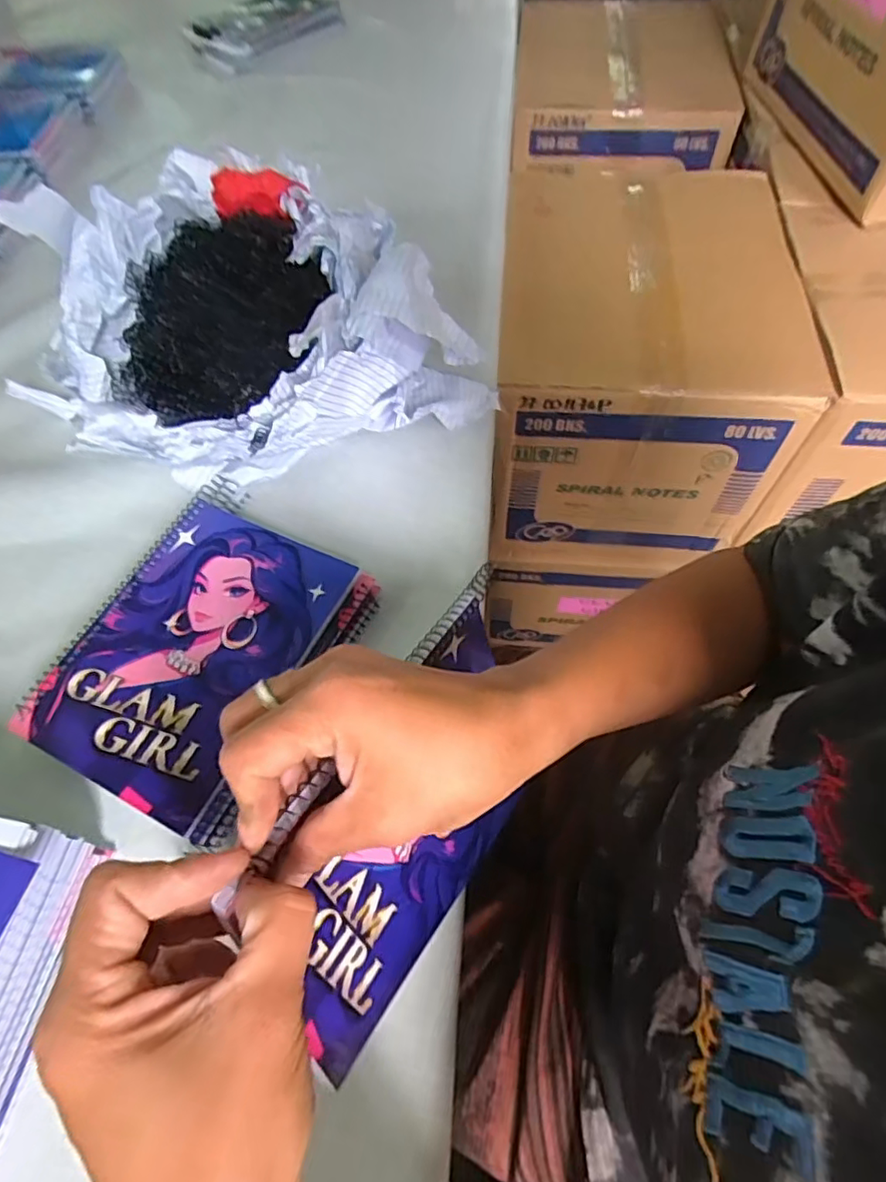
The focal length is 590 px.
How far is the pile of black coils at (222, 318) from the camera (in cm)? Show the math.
Endpoints: (136, 291), (331, 292)
Real size ≈ 16.7 cm
Size in pixels = √((331 − 136)² + (292 − 291)²) = 195 px
Distance from the camera = focal length × real size ÷ size in pixels = 590 × 16.7 ÷ 195 = 50.5 cm
